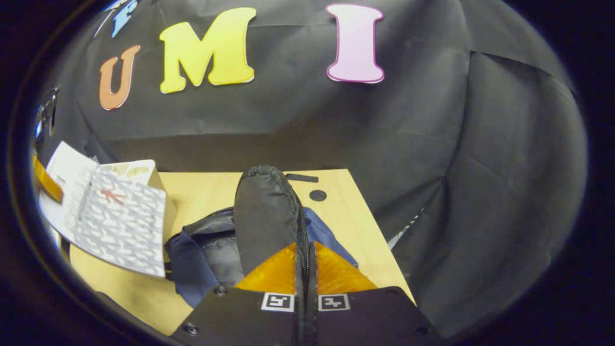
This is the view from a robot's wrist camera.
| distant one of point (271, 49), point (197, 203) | point (197, 203) |
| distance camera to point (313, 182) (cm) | 68 |
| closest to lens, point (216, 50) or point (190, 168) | point (216, 50) |
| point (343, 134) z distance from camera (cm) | 62 |
